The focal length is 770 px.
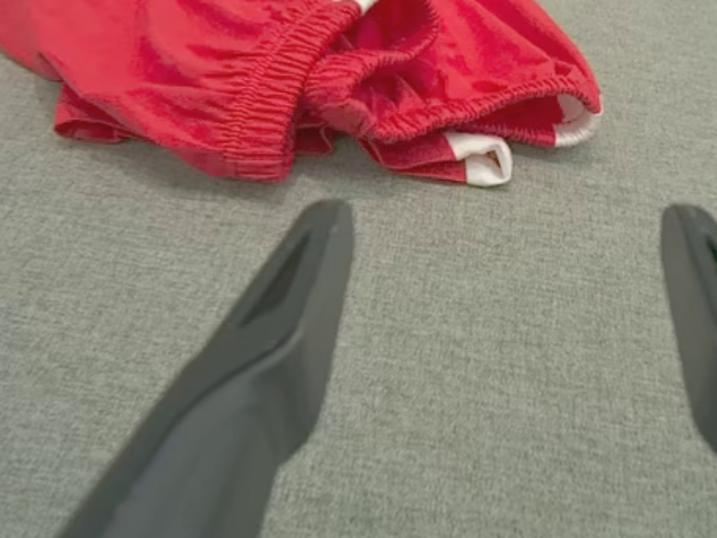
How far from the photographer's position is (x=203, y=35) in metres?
0.254

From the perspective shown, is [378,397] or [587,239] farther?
[587,239]

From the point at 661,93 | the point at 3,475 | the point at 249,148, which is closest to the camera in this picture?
the point at 3,475

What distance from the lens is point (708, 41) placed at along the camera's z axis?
0.337 meters

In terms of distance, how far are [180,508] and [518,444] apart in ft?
0.461

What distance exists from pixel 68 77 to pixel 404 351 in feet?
0.436

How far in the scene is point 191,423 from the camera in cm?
7.6

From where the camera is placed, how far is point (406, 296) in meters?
0.224

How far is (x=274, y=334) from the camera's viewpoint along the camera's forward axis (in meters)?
0.085

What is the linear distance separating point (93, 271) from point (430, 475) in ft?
0.356

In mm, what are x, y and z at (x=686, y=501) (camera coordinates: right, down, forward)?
(83, 59, 190)

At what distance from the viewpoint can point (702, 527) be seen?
0.186 m

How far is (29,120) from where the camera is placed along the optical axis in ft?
0.881

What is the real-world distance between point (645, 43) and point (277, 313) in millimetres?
298

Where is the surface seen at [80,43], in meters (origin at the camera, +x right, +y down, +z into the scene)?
(-0.088, -0.073, 0.255)

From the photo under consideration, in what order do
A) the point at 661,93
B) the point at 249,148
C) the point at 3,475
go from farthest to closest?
the point at 661,93, the point at 249,148, the point at 3,475

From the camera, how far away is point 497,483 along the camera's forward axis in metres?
0.192

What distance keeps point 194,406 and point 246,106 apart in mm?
167

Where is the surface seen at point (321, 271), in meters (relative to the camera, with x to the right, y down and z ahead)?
(-0.004, 0.000, 0.095)

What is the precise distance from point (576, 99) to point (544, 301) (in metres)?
0.077

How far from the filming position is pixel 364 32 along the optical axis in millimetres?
255

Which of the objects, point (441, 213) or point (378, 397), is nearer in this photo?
point (378, 397)

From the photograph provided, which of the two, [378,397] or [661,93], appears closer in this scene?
[378,397]
